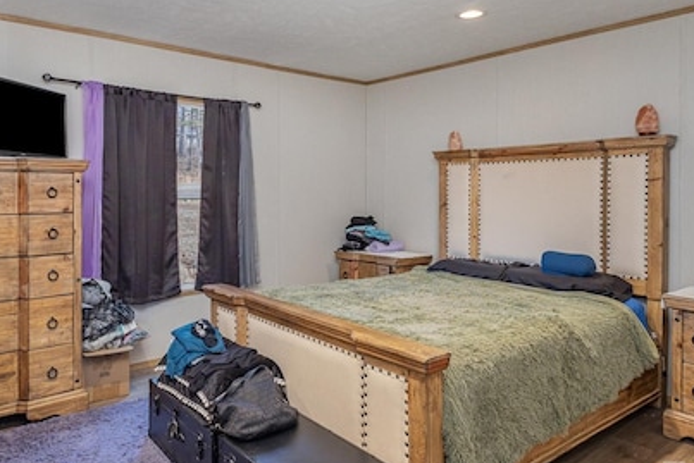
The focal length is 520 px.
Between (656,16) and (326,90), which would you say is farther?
(326,90)

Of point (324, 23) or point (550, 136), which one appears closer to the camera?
point (324, 23)

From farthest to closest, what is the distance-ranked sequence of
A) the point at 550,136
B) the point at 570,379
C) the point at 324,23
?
the point at 550,136 → the point at 324,23 → the point at 570,379

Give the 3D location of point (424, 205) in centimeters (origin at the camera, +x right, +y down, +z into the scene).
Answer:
(70, -25, 492)

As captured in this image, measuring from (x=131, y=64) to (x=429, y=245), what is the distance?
9.89ft

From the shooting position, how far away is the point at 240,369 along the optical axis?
2325mm

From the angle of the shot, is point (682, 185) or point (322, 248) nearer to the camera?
point (682, 185)

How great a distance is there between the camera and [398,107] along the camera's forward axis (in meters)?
5.06

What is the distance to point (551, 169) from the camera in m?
3.95

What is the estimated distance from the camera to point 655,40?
11.6ft

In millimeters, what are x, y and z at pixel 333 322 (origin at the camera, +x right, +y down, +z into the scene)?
(-72, 391, 2277)

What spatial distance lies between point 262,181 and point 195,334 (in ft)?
7.28

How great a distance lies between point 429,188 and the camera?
191 inches

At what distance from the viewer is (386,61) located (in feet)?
14.6

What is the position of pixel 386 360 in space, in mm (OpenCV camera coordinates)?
(136, 479, 2004)

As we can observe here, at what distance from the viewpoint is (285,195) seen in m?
4.74

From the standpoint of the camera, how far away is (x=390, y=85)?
16.9ft

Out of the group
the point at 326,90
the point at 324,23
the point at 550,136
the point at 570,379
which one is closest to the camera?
the point at 570,379

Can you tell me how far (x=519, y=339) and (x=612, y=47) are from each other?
7.92 ft

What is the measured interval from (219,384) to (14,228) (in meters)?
1.59

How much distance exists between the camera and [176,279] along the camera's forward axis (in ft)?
13.1

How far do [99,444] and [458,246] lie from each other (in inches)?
121

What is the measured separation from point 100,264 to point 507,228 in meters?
3.08
